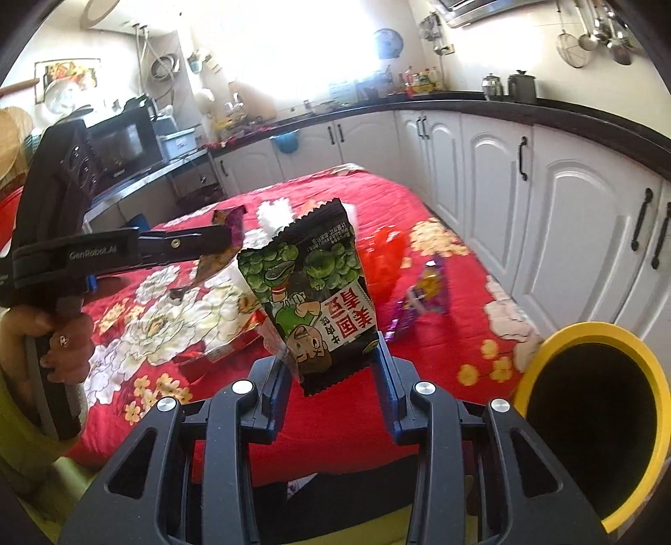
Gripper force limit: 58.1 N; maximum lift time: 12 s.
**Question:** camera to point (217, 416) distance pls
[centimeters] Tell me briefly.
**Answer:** Around 6.3 cm.

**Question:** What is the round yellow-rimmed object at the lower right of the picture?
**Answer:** It is an open bin with a yellow rim and a dark inside.

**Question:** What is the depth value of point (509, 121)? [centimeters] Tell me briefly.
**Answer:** Looks like 50.3 cm.

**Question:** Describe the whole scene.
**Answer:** A hand-held gripper is holding a dark green and black snack packet in a kitchen, above a table covered with a red floral cloth where other wrappers lie. White cabinets with a dark countertop curve around the back and right, and a microwave stands on the left. A second gripper, held by a person's hand, reaches in from the left.

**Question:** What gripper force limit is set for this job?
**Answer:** 58.1 N

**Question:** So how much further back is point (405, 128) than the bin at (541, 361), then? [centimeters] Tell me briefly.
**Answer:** Roughly 116.3 cm farther from the camera.

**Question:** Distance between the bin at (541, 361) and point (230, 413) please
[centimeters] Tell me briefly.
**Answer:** Roughly 29.5 cm.

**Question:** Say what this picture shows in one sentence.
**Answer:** A gripper holds a small snack packet over a table with a red flowered cloth in a kitchen.

